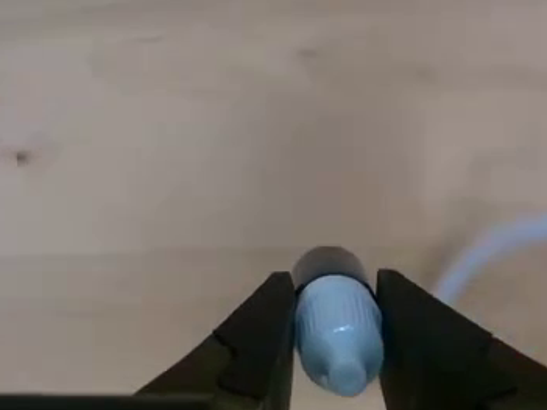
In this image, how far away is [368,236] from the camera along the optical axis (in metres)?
0.152

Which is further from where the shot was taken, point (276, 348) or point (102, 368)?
point (102, 368)

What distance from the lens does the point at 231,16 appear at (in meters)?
0.145

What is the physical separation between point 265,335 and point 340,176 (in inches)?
3.33

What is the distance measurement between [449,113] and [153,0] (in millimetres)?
91

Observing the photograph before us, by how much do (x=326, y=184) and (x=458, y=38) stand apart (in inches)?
2.21

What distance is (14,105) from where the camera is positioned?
14.9 centimetres

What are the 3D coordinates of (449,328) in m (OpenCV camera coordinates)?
(0.026, 0.019, 0.076)

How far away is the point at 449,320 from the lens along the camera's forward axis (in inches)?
3.08

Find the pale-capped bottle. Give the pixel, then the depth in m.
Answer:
(329, 335), 0.082 m

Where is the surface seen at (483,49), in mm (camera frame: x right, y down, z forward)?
(60, -45, 144)

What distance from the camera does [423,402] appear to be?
0.063 m

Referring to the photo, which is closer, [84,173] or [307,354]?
[307,354]

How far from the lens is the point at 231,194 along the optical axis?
0.497ft

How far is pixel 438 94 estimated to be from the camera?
0.146 metres

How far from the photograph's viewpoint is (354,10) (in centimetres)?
14.4

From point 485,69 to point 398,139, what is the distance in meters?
0.032
